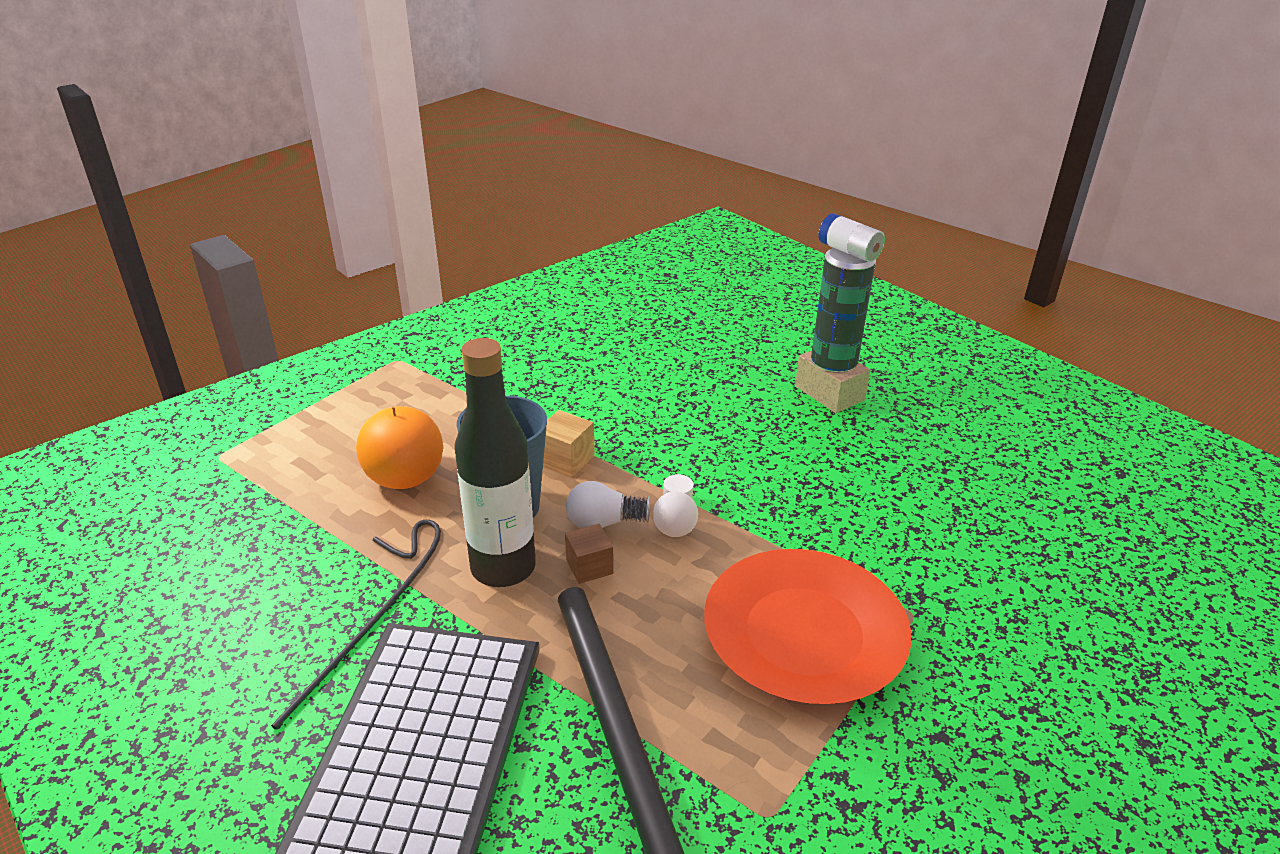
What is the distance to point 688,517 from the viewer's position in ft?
2.890

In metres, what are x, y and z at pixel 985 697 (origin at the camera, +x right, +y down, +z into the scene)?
(0.275, 0.215, 0.758)

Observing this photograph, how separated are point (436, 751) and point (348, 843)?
8.4 cm

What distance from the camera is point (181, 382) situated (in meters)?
2.515

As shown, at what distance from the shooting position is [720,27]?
3.970m

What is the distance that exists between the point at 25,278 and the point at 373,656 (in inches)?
126.17

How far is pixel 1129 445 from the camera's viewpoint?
1032mm

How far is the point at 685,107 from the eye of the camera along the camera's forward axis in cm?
427.1

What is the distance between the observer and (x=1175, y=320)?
10.225 ft

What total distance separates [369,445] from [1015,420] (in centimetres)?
69.8

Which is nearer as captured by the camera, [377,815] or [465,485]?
[377,815]

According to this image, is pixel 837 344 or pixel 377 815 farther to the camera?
pixel 837 344

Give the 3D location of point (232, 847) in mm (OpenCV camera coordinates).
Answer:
(-278, 287, 650)

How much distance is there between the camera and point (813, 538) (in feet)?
2.974

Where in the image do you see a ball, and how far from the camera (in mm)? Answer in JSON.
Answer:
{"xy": [675, 514], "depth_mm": 878}

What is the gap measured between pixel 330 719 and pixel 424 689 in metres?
0.075

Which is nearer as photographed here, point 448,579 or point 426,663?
point 426,663

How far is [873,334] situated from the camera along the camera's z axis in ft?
3.993
